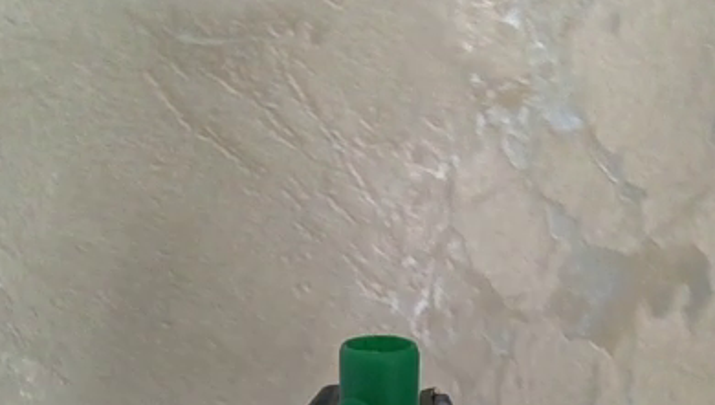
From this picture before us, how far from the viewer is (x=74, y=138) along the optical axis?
6.42 inches

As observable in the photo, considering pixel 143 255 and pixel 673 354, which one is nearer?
pixel 143 255

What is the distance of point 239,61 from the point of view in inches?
6.69

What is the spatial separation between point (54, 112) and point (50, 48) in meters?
0.012

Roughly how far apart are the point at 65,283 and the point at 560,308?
0.115 meters

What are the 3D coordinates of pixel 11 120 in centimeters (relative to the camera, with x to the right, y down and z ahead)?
(-6.6, -1.5, 16.0)

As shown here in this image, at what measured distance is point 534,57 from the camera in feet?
0.613

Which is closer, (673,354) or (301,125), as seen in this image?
(301,125)

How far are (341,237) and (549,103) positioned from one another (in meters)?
0.060

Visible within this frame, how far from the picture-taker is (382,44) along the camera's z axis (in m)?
0.177

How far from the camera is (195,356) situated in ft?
0.565

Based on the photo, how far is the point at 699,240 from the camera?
0.203 meters

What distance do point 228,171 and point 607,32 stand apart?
0.318 ft

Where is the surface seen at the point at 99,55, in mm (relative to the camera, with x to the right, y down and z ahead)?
(-50, -28, 163)

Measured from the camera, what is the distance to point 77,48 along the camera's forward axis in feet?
0.532

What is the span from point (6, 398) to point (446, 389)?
9.6 cm

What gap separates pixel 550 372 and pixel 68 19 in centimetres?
13.5

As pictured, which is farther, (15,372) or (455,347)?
(455,347)

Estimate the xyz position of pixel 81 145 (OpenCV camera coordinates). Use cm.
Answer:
(-5.4, -1.1, 16.3)

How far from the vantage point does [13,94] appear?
0.524 feet

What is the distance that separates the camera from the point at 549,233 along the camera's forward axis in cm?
19.2
